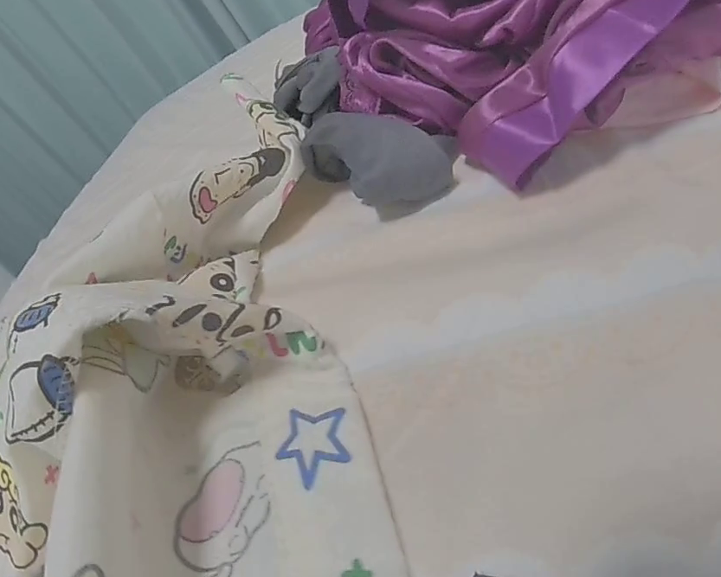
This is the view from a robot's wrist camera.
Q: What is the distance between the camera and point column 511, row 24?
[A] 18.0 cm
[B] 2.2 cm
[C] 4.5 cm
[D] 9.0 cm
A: A
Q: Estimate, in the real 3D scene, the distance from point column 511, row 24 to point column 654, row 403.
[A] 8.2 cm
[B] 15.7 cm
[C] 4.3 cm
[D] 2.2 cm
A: B
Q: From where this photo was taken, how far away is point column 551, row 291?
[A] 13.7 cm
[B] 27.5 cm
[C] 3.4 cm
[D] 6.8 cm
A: A
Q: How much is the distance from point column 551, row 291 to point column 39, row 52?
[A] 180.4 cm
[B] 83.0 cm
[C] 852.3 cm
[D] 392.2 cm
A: A
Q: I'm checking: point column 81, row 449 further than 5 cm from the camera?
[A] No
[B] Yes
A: B
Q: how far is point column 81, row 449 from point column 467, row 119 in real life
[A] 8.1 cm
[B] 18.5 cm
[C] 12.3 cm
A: B
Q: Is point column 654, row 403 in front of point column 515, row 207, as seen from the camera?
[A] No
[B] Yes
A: B
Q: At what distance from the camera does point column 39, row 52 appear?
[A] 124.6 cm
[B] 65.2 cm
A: A
